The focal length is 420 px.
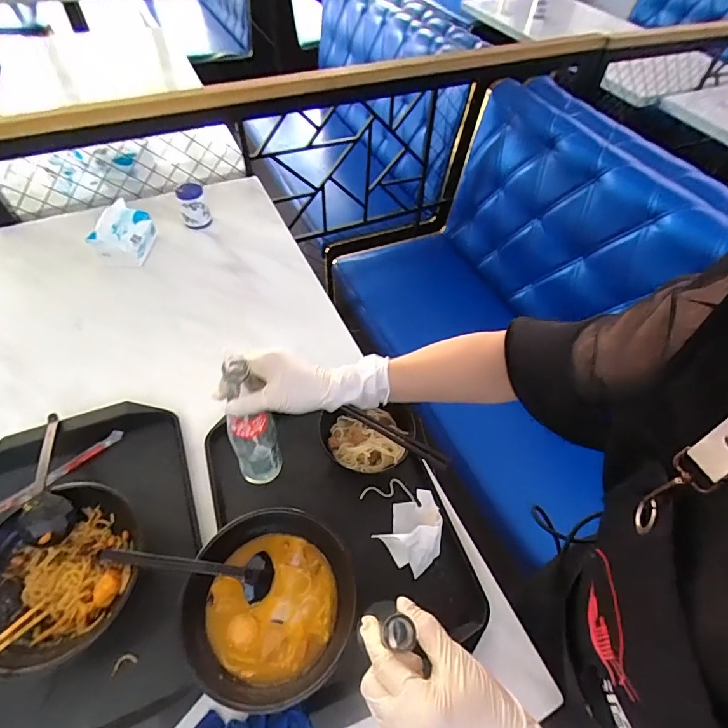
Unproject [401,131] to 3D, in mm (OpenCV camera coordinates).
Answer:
(119, -744, 1356)

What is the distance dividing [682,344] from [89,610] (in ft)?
2.047

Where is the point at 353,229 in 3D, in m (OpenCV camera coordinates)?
(-0.033, -0.429, 1.351)

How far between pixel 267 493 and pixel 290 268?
0.479 metres

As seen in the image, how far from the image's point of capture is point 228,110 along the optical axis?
0.963m

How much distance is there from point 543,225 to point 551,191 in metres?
0.104

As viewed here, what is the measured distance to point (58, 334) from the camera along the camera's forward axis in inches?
30.04

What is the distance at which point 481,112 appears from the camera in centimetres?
123.2

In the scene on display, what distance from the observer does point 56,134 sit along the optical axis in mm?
881

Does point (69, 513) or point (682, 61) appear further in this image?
point (682, 61)

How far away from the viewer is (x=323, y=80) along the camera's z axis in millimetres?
967

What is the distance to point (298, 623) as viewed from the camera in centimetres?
47.9

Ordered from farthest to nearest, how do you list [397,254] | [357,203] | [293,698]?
[397,254], [357,203], [293,698]

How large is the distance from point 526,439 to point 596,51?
1.250 m

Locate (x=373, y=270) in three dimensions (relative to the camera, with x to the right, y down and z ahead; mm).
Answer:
(29, -298, 1353)

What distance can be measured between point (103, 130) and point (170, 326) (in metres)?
0.500

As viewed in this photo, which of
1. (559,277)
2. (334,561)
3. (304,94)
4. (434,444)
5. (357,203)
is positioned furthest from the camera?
(357,203)

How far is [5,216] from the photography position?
3.059 ft

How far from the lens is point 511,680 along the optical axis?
1.628 ft

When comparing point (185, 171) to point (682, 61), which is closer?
point (185, 171)

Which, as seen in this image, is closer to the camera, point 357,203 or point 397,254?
point 357,203

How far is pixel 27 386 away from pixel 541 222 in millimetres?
1210

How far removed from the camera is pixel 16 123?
835 millimetres
